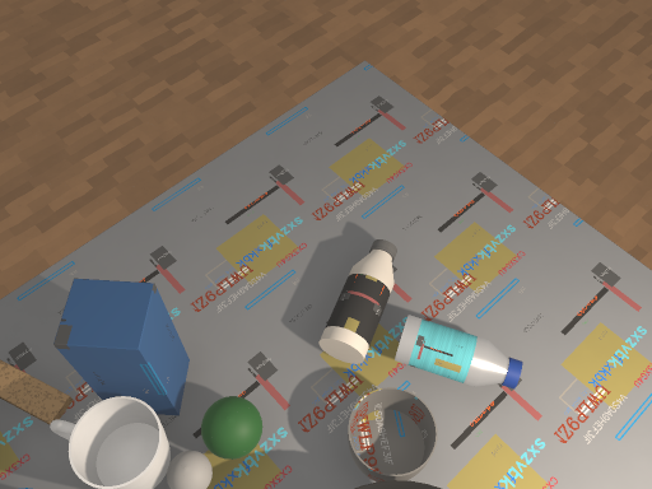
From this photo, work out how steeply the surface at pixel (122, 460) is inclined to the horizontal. ~0°.
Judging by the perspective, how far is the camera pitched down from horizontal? ~58°.
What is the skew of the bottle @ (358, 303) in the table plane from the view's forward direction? ~22°.
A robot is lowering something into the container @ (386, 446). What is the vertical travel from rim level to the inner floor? ~2.0 in.
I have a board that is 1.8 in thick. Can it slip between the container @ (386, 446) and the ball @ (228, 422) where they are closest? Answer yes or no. Yes.
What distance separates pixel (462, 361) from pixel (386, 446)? ~4.5 in.
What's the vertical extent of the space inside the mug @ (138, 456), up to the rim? ~2.4 in.
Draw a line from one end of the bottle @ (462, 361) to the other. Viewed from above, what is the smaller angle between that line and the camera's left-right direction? ~20°.
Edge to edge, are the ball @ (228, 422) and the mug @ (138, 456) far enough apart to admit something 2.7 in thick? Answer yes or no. No.
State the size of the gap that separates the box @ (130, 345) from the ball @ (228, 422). ~1.3 in.
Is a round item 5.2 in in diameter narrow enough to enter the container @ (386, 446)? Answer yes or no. No.
